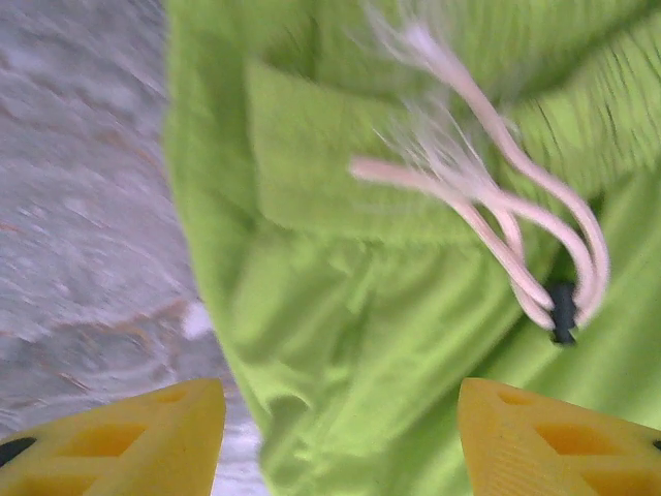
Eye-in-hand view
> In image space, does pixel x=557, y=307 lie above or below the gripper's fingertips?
Pixel x=557, y=307 appears above the gripper's fingertips in the image.
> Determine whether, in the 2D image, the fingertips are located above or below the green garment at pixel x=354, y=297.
The fingertips appear below the green garment at pixel x=354, y=297 in the 2D image.
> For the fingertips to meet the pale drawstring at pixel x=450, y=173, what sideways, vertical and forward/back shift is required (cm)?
Shift 3.5 centimetres right, 3.7 centimetres up and 6.0 centimetres forward.
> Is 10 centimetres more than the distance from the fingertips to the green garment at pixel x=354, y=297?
Yes.
